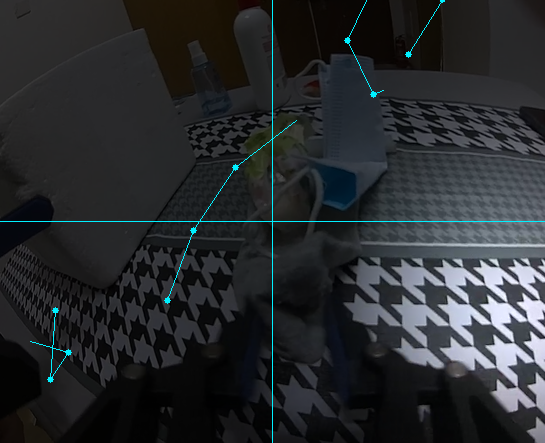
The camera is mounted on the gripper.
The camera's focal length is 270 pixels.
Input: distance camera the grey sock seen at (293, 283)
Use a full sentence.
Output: The grey sock seen at (293, 283) lies at roughly 108 mm from the camera.
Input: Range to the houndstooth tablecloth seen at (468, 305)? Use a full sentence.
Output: The houndstooth tablecloth seen at (468, 305) sits 102 mm from the camera.
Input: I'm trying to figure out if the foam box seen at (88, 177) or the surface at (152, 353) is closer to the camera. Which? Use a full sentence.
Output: Between the foam box seen at (88, 177) and the surface at (152, 353), the one that comes first in depth is the surface at (152, 353).
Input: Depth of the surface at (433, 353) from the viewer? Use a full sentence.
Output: The distance from the camera to the surface at (433, 353) is 93 mm.
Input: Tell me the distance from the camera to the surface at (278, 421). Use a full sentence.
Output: By my estimate, the surface at (278, 421) is 93 mm from the camera.
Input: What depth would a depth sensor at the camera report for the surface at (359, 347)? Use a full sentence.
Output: The distance from the camera to the surface at (359, 347) comes out to 81 mm.
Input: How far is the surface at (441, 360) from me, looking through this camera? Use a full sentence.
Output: By my estimate, the surface at (441, 360) is 90 mm from the camera.
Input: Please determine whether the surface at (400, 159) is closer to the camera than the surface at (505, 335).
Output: No.
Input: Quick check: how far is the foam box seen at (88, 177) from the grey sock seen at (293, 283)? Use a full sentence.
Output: The real-world distance between the foam box seen at (88, 177) and the grey sock seen at (293, 283) is approximately 159 mm.
